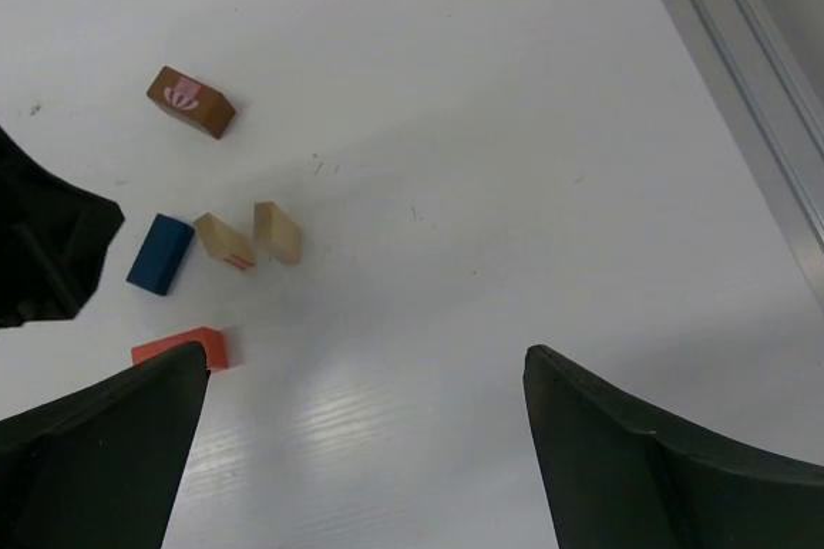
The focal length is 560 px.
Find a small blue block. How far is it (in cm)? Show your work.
Position in the image: (167, 241)
Endpoints: (145, 289), (176, 220)
Span in the image = sqrt((176 - 145)^2 + (289 - 220)^2) = 76 px
Actual span: about 5.8 cm
Depth = focal length * actual span / span in the image = 560 * 5.8 / 76 = 42.7 cm
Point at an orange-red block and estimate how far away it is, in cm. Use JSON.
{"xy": [218, 353], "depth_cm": 40.9}
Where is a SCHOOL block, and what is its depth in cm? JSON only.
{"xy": [224, 243], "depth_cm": 37.7}
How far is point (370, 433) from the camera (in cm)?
39.3
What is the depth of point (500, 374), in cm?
38.8
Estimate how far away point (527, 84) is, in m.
0.43
